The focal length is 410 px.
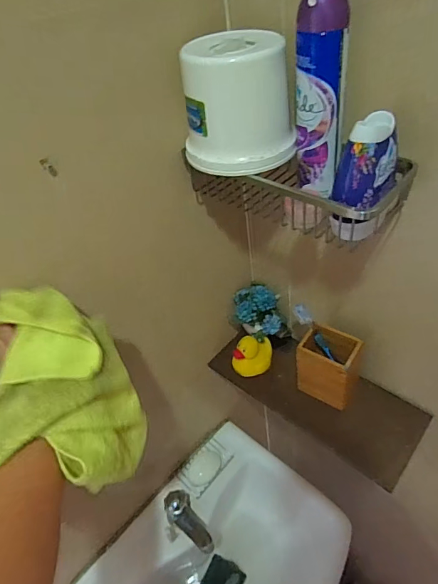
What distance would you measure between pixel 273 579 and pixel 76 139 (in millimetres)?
860

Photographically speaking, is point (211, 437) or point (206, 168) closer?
point (206, 168)

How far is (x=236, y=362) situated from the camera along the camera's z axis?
763mm

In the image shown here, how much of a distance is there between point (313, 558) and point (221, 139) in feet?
2.551

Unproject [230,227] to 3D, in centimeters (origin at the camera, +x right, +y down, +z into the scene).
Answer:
(2.2, -11.4, 71.3)

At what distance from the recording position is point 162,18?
506 mm

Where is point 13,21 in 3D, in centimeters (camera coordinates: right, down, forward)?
(-22.2, -29.5, 44.2)

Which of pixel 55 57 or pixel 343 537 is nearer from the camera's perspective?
pixel 55 57

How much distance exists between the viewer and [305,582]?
0.782m

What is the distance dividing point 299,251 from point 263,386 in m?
0.264

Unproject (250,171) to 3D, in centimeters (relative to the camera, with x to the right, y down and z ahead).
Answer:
(3.8, -14.0, 46.4)

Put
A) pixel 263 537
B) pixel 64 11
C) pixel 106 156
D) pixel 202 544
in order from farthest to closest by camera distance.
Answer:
pixel 263 537, pixel 202 544, pixel 106 156, pixel 64 11

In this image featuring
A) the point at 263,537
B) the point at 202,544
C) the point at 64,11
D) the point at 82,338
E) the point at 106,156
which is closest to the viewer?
the point at 82,338

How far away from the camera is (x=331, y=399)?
682 mm

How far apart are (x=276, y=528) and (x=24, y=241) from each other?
2.402 feet

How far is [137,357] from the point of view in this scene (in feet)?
2.261

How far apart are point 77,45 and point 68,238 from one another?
0.800ft

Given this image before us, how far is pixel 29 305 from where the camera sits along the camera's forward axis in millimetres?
433

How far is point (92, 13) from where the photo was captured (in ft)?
1.573

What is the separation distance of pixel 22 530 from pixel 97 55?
509mm

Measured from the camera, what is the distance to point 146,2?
0.491 m

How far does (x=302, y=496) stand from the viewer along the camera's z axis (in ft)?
2.769

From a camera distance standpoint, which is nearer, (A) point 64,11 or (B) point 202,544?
(A) point 64,11
